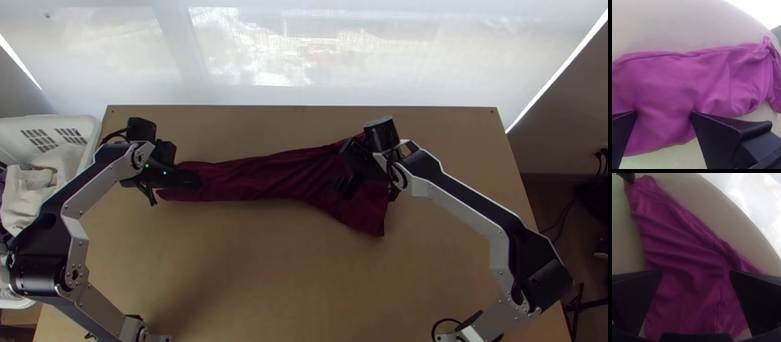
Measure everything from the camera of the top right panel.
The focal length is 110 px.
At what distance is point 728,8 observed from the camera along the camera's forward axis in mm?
276

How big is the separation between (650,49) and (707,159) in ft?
0.503

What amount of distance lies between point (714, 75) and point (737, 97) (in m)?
0.059

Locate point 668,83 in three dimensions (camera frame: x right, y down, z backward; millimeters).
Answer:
(-31, -1, -118)

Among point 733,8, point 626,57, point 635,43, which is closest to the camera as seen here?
point 626,57

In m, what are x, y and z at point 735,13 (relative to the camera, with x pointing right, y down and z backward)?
(0.150, -0.230, -0.290)

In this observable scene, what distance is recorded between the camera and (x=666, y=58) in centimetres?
12.7

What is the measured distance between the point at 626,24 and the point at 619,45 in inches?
1.57

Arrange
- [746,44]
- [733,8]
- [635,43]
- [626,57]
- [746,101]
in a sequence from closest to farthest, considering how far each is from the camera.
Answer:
[626,57], [635,43], [746,101], [746,44], [733,8]

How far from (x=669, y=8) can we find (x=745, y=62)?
7.30 inches

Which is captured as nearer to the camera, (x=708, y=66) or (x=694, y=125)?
(x=694, y=125)

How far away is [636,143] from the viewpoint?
97 millimetres

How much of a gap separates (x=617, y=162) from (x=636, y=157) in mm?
76

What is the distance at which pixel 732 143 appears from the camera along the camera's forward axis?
5.4cm

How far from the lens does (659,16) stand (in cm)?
15.4

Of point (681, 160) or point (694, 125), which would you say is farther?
point (681, 160)

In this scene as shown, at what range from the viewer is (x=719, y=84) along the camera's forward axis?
162 millimetres

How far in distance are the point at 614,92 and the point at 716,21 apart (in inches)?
9.90

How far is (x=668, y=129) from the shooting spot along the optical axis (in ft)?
0.360

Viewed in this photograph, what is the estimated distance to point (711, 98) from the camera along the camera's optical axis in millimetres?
147

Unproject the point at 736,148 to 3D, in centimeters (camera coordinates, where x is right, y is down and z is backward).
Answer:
(2.6, 3.4, -5.0)

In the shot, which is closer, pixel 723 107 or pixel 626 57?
pixel 626 57

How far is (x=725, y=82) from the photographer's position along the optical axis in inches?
6.63
